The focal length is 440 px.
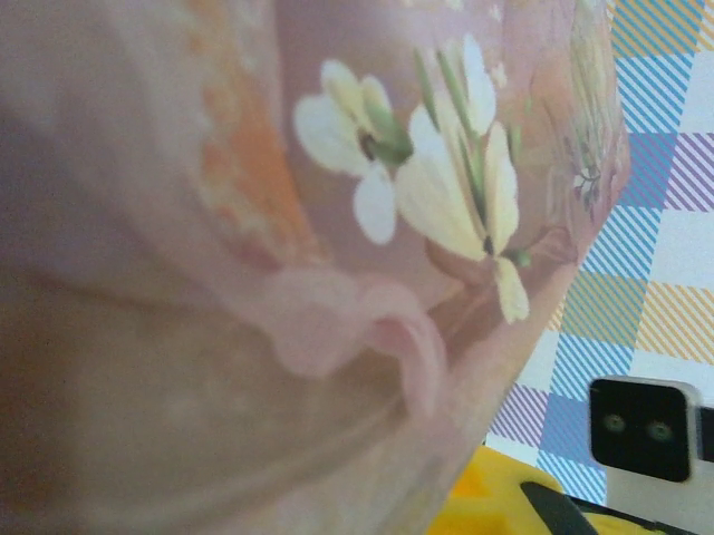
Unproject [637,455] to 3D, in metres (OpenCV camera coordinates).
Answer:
(0.131, 0.085, 0.197)

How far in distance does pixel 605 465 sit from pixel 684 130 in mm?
472

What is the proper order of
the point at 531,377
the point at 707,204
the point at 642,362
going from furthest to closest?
the point at 531,377 > the point at 642,362 > the point at 707,204

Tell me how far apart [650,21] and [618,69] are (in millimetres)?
57

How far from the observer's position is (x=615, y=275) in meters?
0.553

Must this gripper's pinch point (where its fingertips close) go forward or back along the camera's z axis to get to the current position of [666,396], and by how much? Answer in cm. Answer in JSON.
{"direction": "forward", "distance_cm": 10.0}

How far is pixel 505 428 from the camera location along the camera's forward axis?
645mm

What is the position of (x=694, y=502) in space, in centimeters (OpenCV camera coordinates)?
(14.5, 9.9, 18.4)

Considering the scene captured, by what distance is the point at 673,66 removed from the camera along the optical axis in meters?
0.502

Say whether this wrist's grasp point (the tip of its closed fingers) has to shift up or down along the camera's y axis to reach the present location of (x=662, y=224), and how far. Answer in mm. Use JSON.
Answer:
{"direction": "up", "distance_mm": 89}

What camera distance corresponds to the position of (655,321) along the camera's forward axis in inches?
21.01

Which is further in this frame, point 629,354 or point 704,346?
point 629,354

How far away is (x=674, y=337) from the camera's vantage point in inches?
20.68

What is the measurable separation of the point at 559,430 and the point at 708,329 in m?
0.224

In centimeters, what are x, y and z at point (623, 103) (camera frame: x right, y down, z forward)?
(33.3, -20.3, 53.0)

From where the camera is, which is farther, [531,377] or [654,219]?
[531,377]

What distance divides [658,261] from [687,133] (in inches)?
5.94

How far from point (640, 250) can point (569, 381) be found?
0.641 ft

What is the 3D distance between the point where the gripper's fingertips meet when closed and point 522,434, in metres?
0.629

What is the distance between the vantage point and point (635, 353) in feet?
1.800

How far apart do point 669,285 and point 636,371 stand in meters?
0.115

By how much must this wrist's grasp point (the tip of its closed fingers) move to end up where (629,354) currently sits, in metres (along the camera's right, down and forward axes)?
(0.354, 0.074, 0.459)

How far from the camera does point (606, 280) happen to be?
0.558m

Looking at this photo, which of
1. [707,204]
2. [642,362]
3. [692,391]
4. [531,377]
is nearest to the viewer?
[692,391]

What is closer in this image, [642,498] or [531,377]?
[642,498]

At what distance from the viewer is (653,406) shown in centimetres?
19.6

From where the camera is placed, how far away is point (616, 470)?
202 millimetres
